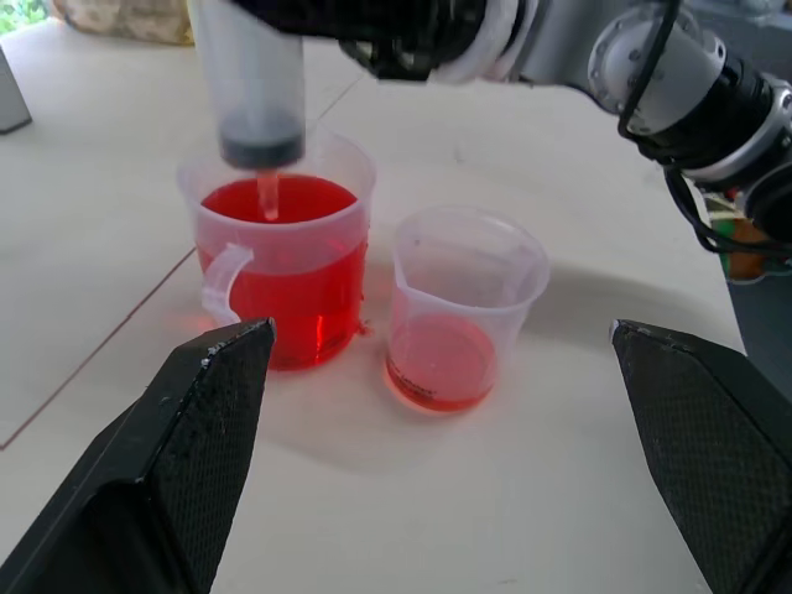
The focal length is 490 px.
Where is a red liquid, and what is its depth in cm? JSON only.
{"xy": [441, 361], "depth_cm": 23.3}
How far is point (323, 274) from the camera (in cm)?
22.3
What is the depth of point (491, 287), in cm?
26.1
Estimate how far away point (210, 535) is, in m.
0.07
